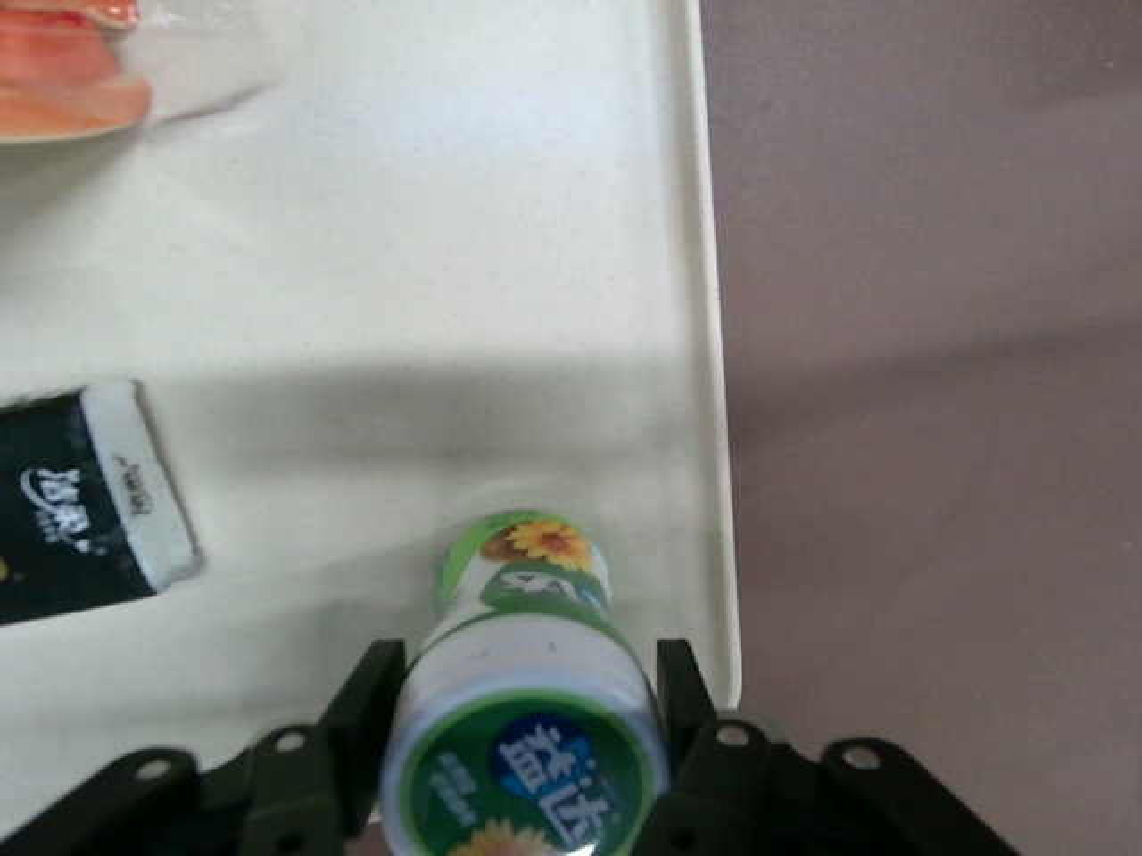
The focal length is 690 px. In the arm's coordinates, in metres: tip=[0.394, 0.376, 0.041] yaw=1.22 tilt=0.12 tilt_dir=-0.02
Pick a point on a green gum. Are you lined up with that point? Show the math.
Green gum: at (525, 687)
Where the gripper would land: (535, 665)
Gap right in the image ≈ 0.000 m
Gap up in the image ≈ 0.016 m (measured parallel to the ground, though from here the point appears below the landing spot)
Image right, in the arm's axes = (cos(yaw), sin(yaw)) = (cos(1.22), sin(1.22)) = (0.344, 0.939)
Image up, in the arm's axes = (-sin(yaw), cos(yaw)) = (-0.939, 0.344)
Move = gap right · image right + gap up · image up = 0.000 · (0.344, 0.939) + 0.016 · (-0.939, 0.344) = (-0.015, 0.006) m
New position = tip + move = (0.394, 0.376) + (-0.015, 0.006) = (0.379, 0.382) m
Distance to move = √((-0.015)² + 0.006²) = 0.016 m
Lined up (within 0.02 m)? 0.016 < 0.02, so yes
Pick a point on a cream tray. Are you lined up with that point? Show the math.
Cream tray: at (446, 232)
Where the gripper would land: (535, 665)
Gap right in the image ≈ -0.021 m
Gap up in the image ≈ 0.096 m
Image right, in the arm's axes = (cos(yaw), sin(yaw)) = (cos(1.22), sin(1.22)) = (0.344, 0.939)
Image up, in the arm's axes = (-sin(yaw), cos(yaw)) = (-0.939, 0.344)
Move = gap right · image right + gap up · image up = -0.021 · (0.344, 0.939) + 0.096 · (-0.939, 0.344) = (-0.097, 0.013) m
New position = tip + move = (0.394, 0.376) + (-0.097, 0.013) = (0.297, 0.389) m
Distance to move = √((-0.097)² + 0.013²) = 0.098 m
Lined up (within 0.02 m)? 0.098 ≥ 0.02, so no
